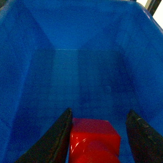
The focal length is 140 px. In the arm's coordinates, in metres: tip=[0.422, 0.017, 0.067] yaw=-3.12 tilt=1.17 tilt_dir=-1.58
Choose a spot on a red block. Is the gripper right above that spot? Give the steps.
Red block: pixel (92, 140)
Spot straight below the gripper: (97, 115)
Error right in the image ≈ -0.006 m
Error up in the image ≈ -0.022 m
Image right, in the arm's axes = (cos(yaw), sin(yaw)) = (cos(-3.12), sin(-3.12)) = (-1.000, -0.022)
Image up, in the arm's axes = (-sin(yaw), cos(yaw)) = (0.022, -1.000)
Move = error right · image right + error up · image up = -0.006 · (-1.000, -0.022) + (-0.022) · (0.022, -1.000) = (0.006, 0.022) m
Target = tip + move = (0.422, 0.017) + (0.006, 0.022) = (0.428, 0.039) m
Distance to move = √(0.006² + 0.022²) = 0.023 m
Lined up (within 0.02 m)? 0.023 ≥ 0.02, so no
